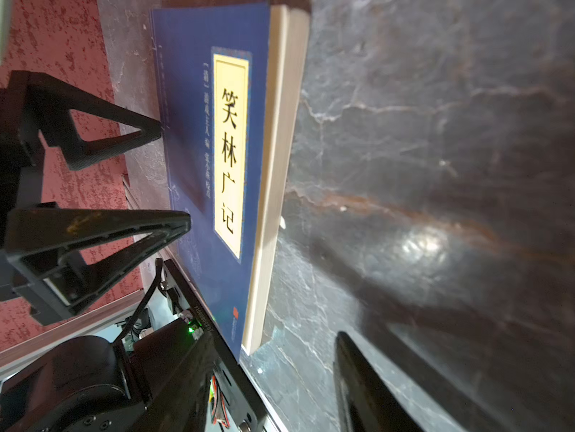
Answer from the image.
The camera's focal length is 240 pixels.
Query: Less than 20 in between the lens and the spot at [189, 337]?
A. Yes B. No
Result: A
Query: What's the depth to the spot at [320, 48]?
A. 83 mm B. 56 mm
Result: A
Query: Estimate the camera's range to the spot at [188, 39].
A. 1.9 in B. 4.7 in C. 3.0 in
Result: B
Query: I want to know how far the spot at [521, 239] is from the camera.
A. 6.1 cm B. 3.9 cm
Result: A
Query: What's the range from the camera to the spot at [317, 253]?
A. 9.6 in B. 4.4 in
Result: B
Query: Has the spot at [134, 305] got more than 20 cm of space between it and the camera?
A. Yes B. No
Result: A
